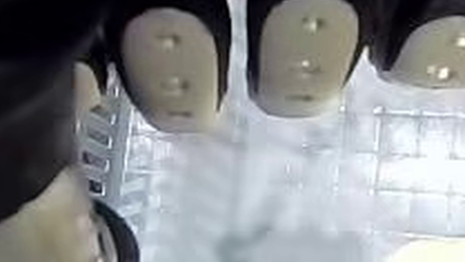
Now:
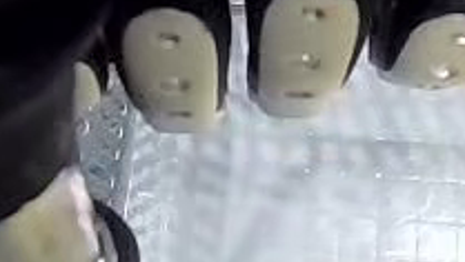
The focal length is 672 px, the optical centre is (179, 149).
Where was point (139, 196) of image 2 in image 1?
hidden
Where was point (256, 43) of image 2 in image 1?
on the gripper
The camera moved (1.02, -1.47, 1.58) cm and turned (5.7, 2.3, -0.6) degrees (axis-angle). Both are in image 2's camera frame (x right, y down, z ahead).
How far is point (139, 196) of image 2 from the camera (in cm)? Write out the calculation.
Same point in image 1: hidden, so can't triangulate
Depth ≈ 36.3 cm
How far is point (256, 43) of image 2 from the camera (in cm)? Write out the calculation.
Same point in image 1: it moves with the camera, so can't triangulate
Depth ≈ 8.8 cm
